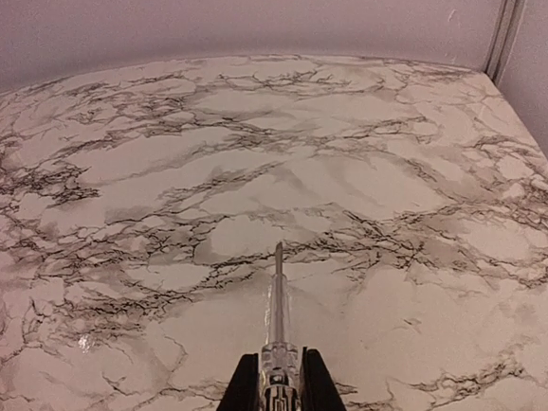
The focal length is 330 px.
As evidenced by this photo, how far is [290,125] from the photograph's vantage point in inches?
14.88

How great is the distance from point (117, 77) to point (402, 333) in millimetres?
570

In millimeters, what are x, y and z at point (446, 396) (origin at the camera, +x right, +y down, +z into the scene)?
(122, 135, 182)

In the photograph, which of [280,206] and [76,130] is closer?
[280,206]

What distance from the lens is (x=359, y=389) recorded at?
19.4 centimetres

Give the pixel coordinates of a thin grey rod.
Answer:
(277, 290)

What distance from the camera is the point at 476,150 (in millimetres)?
342

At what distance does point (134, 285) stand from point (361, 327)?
0.607 ft

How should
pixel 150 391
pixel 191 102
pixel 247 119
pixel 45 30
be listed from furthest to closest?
pixel 45 30
pixel 191 102
pixel 247 119
pixel 150 391

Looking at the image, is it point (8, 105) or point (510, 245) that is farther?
point (8, 105)

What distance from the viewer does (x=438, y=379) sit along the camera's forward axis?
0.627 ft

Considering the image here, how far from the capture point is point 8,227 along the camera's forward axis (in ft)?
0.970

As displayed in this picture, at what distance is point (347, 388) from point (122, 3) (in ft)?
2.105

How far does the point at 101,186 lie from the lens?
0.330 metres

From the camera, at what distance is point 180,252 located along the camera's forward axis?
0.893ft

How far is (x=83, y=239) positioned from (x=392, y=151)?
33.7cm

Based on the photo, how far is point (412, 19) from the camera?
0.464m

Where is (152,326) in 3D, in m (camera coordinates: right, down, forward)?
(-0.094, 0.093, 0.228)
